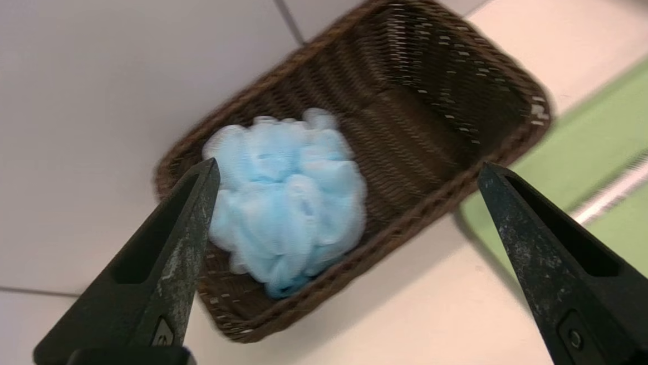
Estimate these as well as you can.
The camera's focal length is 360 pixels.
Prompt: Point <220, 59> closer than 20 centimeters to the lens?
Response: no

Prompt: The light-blue bath pouf at <288, 204> closer than 50 centimeters to the lens?
Response: yes

Prompt: Point <172, 286> closer than 5.1 centimeters to the lens?
Response: no

Prompt: Point <165, 179> closer than 16 centimeters to the lens?
Response: no

Prompt: Point <598, 317> closer than 15 centimeters to the lens?
Response: yes

Prompt: Point <219, 105> closer than 20 centimeters to the lens?
Response: no

Prompt: Please estimate how far point <172, 286> lies from the light-blue bath pouf at <288, 204>.
Response: 18.4 centimeters or so.

Prompt: Which object has the greater depth, point <75, 56> or point <422, 329>?
Response: Point <422, 329> is the more distant one.

